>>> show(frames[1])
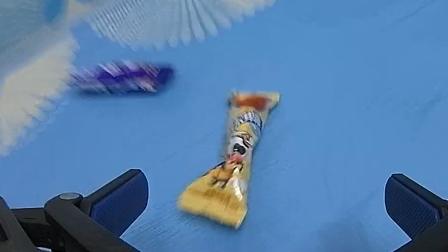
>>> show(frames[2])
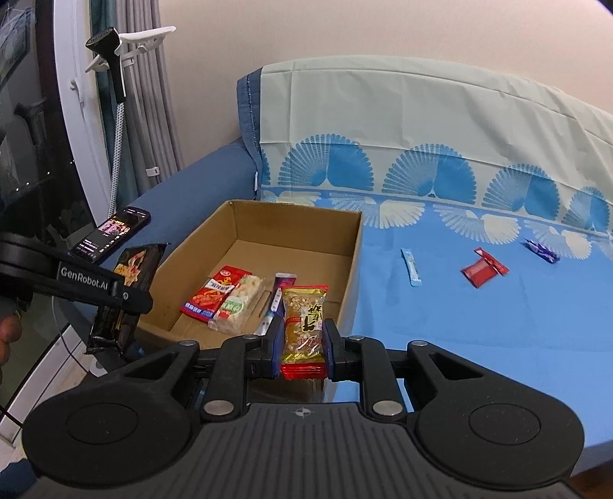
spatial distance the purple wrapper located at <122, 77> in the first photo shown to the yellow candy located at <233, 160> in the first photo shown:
15.7 cm
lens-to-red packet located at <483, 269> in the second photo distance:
54.9 cm
